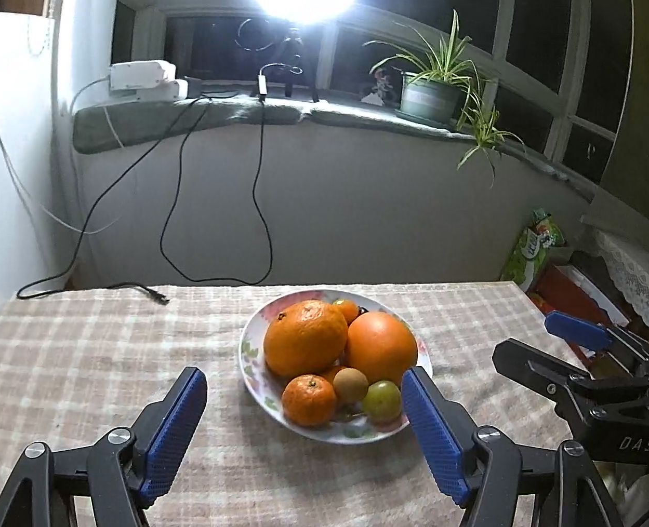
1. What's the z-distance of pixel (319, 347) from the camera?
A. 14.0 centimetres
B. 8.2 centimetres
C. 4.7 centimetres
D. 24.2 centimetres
D
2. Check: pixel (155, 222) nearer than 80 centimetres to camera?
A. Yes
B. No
A
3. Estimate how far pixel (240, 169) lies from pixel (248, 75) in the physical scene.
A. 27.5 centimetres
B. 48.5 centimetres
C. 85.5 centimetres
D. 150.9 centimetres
C
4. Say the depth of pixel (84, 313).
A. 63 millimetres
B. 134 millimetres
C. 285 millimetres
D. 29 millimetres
C
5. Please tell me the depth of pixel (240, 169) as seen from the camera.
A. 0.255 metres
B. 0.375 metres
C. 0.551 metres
C
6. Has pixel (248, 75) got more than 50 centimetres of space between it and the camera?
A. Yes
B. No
A
